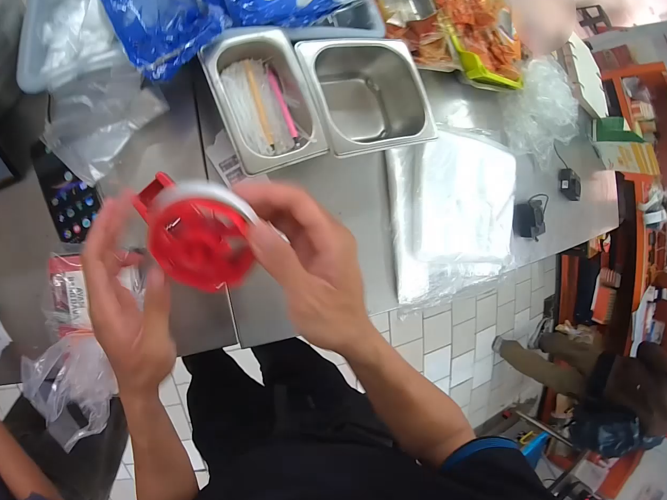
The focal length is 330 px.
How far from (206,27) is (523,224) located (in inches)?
27.00

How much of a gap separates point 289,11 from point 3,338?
0.62 metres

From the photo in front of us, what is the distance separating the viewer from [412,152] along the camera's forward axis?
1.687 ft

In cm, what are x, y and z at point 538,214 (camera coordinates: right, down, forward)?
(46.0, -8.5, 62.2)

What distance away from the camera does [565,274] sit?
1774 millimetres

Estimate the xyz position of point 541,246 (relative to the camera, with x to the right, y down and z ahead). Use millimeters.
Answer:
(517, -19, 691)

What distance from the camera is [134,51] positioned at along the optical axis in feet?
0.85

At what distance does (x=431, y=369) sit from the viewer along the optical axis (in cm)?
157.2

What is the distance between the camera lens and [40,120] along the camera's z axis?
28.7cm

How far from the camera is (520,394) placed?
6.093 ft

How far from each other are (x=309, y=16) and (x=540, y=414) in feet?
9.57

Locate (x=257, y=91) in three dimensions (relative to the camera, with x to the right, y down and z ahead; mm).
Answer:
(-89, -205, 378)

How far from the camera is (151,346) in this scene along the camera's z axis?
20.7 cm

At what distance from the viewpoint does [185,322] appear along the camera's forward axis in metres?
0.55

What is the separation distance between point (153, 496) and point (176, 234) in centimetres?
30.4

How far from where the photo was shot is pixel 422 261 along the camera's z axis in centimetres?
53.1

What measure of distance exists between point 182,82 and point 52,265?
0.35 metres
